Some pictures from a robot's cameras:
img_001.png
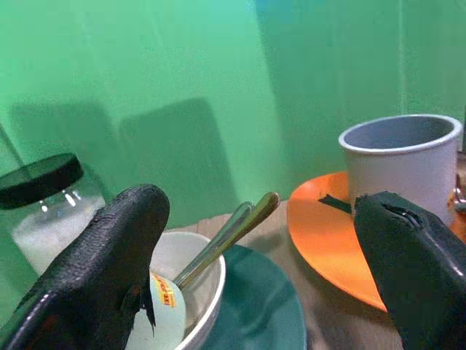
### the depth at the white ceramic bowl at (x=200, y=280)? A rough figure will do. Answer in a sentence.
The white ceramic bowl at (x=200, y=280) is at a depth of 24 cm.

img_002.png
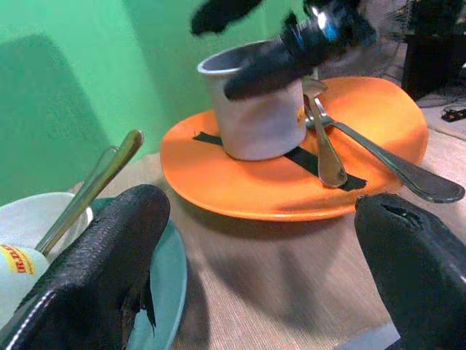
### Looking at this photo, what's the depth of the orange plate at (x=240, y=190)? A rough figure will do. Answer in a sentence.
The estimated depth of the orange plate at (x=240, y=190) from the camera is 22 cm.

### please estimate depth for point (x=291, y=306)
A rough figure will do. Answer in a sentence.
Looking through the camera, point (x=291, y=306) is about 20 cm away.

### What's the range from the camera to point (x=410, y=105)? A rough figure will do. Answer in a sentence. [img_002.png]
Point (x=410, y=105) lies at roughly 23 cm from the camera.

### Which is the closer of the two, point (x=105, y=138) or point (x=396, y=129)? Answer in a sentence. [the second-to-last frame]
The nearer to the camera, of point (x=105, y=138) and point (x=396, y=129), is point (x=396, y=129).

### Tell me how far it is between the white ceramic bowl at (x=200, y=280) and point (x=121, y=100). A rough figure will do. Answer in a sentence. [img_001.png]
As the crow flies, the white ceramic bowl at (x=200, y=280) to point (x=121, y=100) is 24 cm.

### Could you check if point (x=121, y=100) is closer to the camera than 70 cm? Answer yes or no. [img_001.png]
Yes.

